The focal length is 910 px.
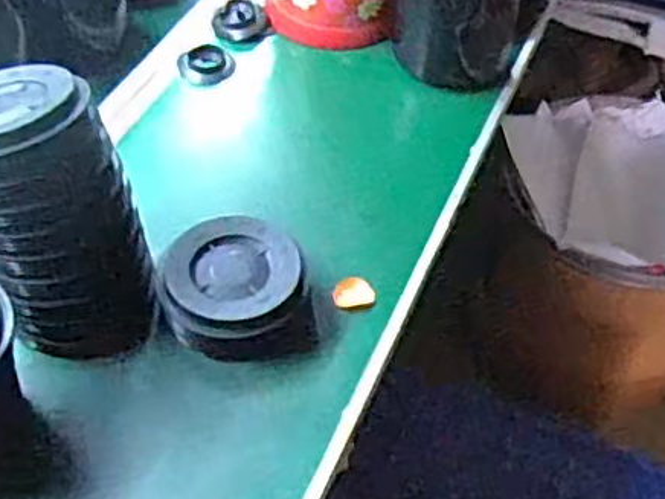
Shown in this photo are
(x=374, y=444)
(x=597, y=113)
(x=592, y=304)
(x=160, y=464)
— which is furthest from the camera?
(x=597, y=113)

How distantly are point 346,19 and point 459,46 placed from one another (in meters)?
0.13

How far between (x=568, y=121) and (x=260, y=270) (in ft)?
3.11

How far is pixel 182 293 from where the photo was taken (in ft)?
2.40

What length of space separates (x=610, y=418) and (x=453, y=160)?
537 millimetres

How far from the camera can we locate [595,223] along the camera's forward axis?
1.57 metres

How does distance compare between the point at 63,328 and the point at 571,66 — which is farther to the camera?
the point at 571,66

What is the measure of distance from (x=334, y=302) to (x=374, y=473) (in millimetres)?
321

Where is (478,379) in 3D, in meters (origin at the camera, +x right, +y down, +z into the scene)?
(0.184, 0.163, 1.142)

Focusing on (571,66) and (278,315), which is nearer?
(278,315)

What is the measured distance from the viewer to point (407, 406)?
3.465 feet

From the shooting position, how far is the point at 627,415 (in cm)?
132.6

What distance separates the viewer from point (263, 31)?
104.2 cm

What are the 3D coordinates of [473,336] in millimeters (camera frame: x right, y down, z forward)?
(180, 111, 1151)

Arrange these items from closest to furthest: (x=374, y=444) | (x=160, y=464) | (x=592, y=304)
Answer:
1. (x=160, y=464)
2. (x=374, y=444)
3. (x=592, y=304)

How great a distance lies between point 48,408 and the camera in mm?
702

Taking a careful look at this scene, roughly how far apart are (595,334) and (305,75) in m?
0.60

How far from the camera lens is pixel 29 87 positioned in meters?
0.69

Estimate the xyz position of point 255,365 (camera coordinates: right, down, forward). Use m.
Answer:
(-0.061, 0.092, 0.724)

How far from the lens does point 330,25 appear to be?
1.00 meters

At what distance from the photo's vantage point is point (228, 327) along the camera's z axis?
0.72 meters

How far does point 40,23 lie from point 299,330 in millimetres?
405

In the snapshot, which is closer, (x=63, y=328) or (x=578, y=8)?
(x=63, y=328)
